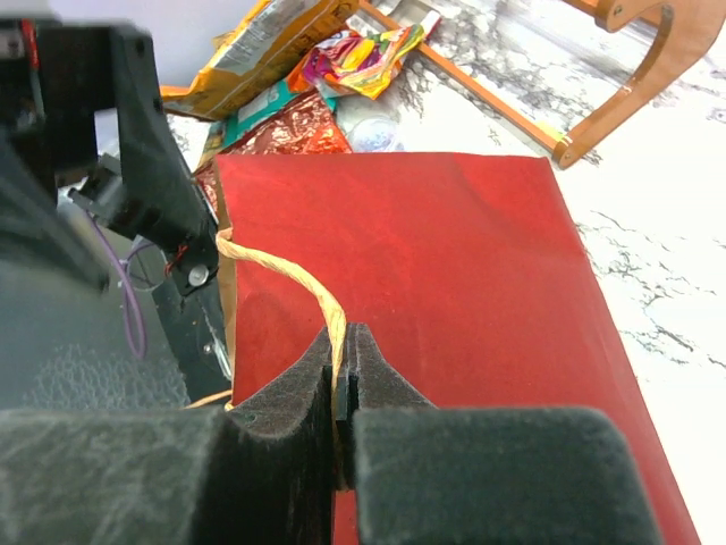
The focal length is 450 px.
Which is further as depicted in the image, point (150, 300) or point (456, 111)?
point (150, 300)

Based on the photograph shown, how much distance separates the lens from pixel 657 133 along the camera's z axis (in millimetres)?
423

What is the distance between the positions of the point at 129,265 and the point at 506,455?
2.307 ft

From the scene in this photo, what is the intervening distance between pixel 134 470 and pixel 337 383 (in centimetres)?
6.3

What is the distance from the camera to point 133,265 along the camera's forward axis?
2.095 ft

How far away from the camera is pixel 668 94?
1.415ft

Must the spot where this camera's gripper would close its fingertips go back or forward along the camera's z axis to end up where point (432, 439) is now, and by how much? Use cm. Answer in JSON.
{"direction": "back", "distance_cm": 11.6}

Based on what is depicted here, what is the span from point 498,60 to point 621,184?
0.212 meters

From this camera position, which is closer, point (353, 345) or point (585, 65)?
point (353, 345)

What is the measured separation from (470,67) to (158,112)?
0.394 metres

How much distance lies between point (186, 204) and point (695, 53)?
47.0cm

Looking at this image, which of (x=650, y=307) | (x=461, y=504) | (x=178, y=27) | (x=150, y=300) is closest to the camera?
(x=461, y=504)

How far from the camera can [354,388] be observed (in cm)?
9.0

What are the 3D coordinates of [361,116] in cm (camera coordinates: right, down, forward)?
(-0.5, -20.3, 57.1)

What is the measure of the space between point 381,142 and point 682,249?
301 millimetres

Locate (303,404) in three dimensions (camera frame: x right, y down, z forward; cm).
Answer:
(-1.1, 2.3, 8.0)

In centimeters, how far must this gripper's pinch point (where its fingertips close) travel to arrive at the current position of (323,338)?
2.6

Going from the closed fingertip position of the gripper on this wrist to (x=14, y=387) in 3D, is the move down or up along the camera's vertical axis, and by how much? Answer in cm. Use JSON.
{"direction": "down", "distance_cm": 14.8}

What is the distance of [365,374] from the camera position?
96 mm

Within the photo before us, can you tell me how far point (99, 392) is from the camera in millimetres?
580

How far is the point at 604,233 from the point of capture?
0.410m

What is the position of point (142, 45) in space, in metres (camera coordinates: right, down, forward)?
(-0.129, -0.132, 0.256)

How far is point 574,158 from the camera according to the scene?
436mm

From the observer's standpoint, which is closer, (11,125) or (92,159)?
(11,125)

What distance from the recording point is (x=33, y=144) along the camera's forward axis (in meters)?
0.239

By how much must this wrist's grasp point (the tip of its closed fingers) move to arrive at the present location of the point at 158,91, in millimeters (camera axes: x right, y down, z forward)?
(-119, -130, 120)

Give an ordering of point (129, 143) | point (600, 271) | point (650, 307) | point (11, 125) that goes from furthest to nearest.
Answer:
point (600, 271) → point (650, 307) → point (129, 143) → point (11, 125)
